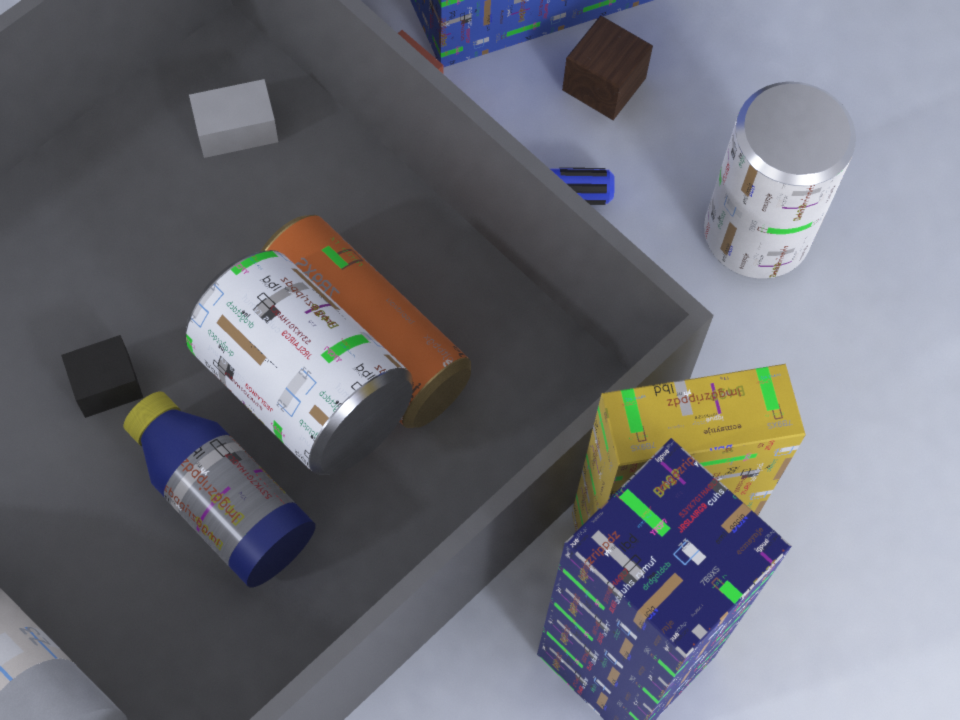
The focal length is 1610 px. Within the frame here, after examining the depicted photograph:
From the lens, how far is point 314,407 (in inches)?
32.53

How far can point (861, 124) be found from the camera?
102.3cm

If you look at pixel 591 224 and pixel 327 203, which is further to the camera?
pixel 327 203

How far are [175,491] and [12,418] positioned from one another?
0.125 metres

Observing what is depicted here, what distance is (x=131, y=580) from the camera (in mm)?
890

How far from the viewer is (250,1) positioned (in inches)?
39.94

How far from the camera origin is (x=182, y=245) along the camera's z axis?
3.193 ft

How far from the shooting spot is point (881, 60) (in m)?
1.043

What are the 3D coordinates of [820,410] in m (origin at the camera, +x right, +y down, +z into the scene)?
(0.200, 0.030, 0.944)

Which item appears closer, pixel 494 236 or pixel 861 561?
pixel 861 561

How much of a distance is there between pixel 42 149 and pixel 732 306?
435 mm

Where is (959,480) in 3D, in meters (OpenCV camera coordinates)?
(0.277, 0.070, 0.929)

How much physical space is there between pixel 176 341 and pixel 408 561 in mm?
192

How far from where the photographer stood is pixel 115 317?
953mm

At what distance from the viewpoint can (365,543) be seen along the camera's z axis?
902 mm

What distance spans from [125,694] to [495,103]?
0.427m

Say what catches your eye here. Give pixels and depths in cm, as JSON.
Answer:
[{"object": "bottle", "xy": [219, 489], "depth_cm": 86.1}, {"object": "can", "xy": [778, 178], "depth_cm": 86.8}]

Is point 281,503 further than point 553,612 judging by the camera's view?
Yes
